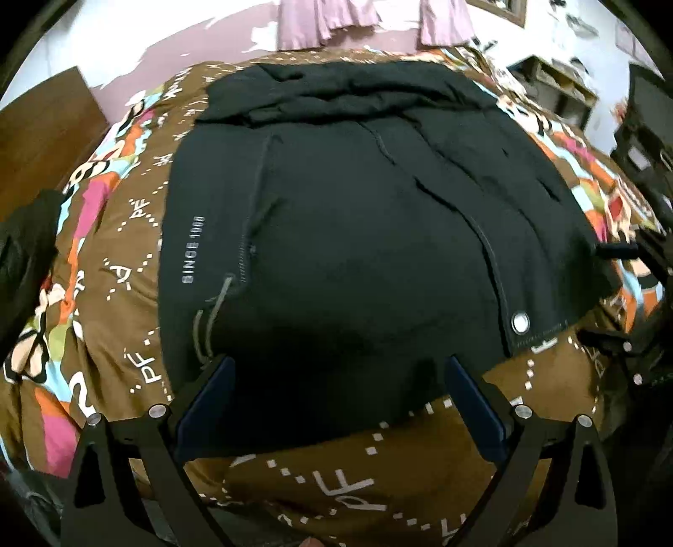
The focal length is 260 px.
### Which of the two, the silver snap located at (520, 322) or the spot at pixel (382, 71), is further from the camera?
The farther one is the spot at pixel (382, 71).

### Can you tell me which is farther away, the brown patterned bedspread located at (319, 475) or the large black jacket located at (336, 235)?
The large black jacket lies farther out.

### distance from camera to the spot at pixel (170, 379) (cm)?
Approximately 12.8 cm.

### Where along the depth axis is the spot at pixel (489, 128), counting from the camera (cm)?
28.2 cm from the camera.

### Compute the norm of the vector from the large black jacket located at (336, 235) to the silver snap located at (520, 322). I need it in cm.
roughly 14.1 cm

### The spot at pixel (360, 276) or the spot at pixel (403, 117), which one's closer?
The closer one is the spot at pixel (360, 276).

